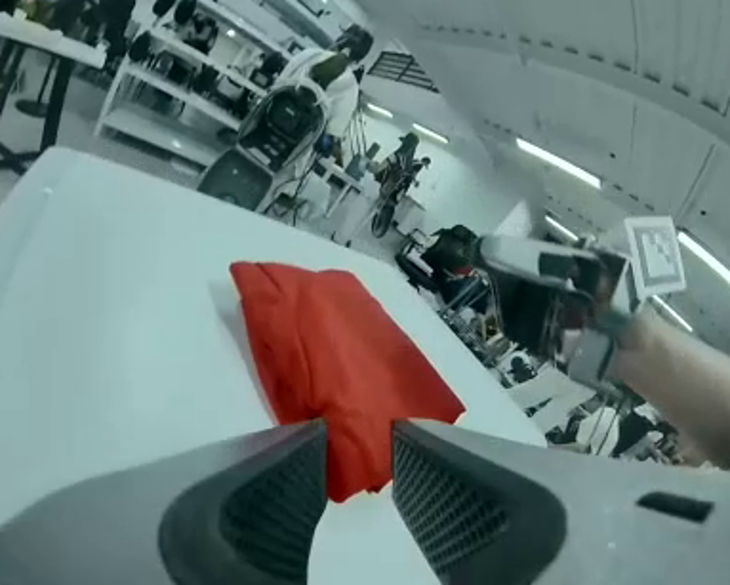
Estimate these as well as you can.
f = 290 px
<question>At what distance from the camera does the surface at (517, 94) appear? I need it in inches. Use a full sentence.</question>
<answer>The surface at (517, 94) has a depth from the camera of 112.7in.</answer>
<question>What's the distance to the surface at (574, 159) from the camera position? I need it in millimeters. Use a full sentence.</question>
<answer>The surface at (574, 159) appears at a camera distance of 3221mm.</answer>
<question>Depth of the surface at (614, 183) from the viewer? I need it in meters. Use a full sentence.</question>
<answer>The camera sees the surface at (614, 183) at a depth of 2.935m.</answer>
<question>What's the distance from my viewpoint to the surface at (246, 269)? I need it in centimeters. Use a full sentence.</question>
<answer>The camera sees the surface at (246, 269) at a depth of 25.2cm.</answer>
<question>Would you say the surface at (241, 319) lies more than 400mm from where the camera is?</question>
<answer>no</answer>
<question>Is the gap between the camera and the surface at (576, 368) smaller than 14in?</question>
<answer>yes</answer>
